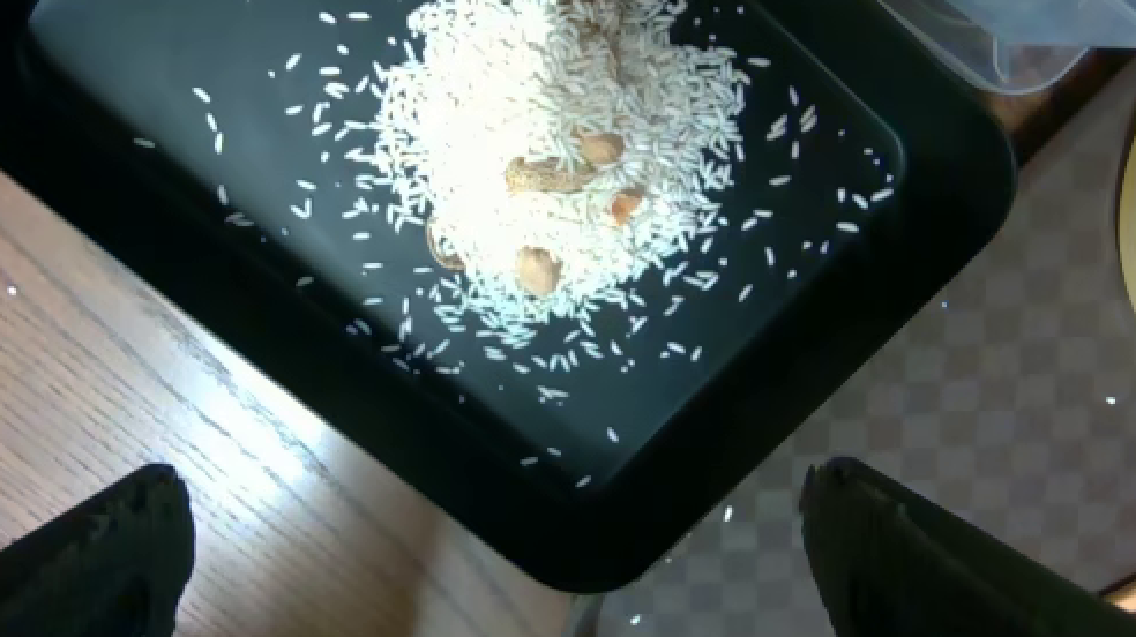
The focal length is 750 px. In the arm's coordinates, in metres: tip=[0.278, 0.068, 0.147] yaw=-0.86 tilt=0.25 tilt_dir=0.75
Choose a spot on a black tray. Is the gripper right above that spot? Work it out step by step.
Black tray: pixel (54, 61)
Going straight down, the gripper lands at: (495, 246)
Gap right in the image ≈ -0.144 m
Gap up in the image ≈ 0.058 m
Image right, in the arm's axes = (cos(yaw), sin(yaw)) = (cos(-0.86), sin(-0.86)) = (0.652, -0.758)
Image up, in the arm's axes = (-sin(yaw), cos(yaw)) = (0.758, 0.652)
Move = gap right · image right + gap up · image up = -0.144 · (0.652, -0.758) + 0.058 · (0.758, 0.652) = (-0.050, 0.147) m
Goal = tip + move = (0.278, 0.068) + (-0.050, 0.147) = (0.228, 0.215) m
Distance to move = √((-0.050)² + 0.147²) = 0.155 m
Lined up (within 0.02 m)? 0.155 ≥ 0.02, so no
